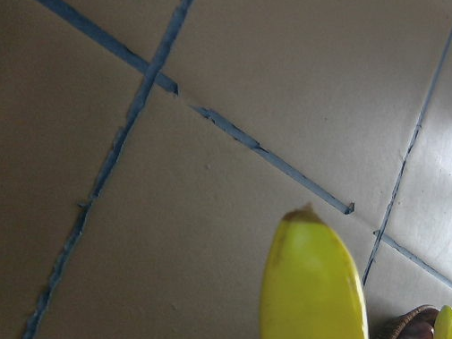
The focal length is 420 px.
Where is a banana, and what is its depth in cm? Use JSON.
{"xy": [313, 315], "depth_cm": 12.2}
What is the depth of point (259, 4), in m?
0.38
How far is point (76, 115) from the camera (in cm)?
28.7
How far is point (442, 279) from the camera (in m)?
0.78
